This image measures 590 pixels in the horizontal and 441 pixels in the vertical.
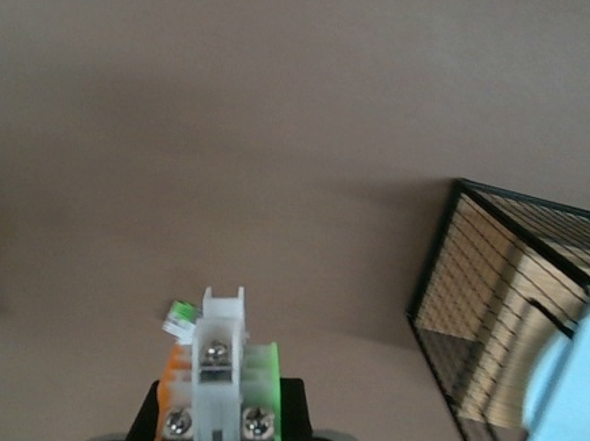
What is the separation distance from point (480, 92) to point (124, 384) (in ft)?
1.608

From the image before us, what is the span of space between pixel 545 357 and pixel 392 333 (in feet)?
0.725

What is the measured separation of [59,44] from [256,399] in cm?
45.8

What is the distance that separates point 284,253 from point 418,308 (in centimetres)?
14.8

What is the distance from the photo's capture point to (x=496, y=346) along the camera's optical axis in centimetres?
38.2

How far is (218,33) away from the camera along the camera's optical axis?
0.479m

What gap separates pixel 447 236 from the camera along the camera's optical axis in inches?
20.62

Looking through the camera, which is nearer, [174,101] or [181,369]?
[181,369]

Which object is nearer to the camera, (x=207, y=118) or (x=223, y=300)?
(x=223, y=300)

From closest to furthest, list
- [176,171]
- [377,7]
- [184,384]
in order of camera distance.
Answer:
[184,384] < [377,7] < [176,171]

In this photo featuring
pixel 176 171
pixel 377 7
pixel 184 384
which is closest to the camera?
pixel 184 384

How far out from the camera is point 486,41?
0.484m

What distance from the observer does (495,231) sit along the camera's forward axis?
428 mm

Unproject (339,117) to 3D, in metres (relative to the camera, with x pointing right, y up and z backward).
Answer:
(0.042, 0.099, -0.504)

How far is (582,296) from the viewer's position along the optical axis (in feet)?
1.052

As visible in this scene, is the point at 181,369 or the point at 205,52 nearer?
the point at 181,369

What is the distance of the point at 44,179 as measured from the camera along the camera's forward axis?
520 millimetres

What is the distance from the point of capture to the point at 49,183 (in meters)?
0.521

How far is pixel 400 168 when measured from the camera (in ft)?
1.708

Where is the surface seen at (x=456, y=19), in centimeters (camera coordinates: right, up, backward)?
(14.4, 18.1, -47.8)

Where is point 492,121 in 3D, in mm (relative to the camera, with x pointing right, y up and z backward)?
(186, 94, -507)

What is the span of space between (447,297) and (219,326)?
0.390 metres

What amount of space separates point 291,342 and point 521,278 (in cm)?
27.8
